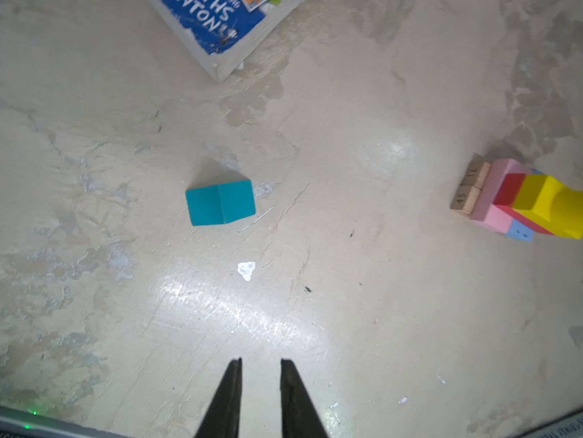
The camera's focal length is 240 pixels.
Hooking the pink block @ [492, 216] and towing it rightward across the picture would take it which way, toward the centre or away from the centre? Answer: away from the centre
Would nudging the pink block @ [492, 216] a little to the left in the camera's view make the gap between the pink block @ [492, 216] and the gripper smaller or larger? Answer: smaller
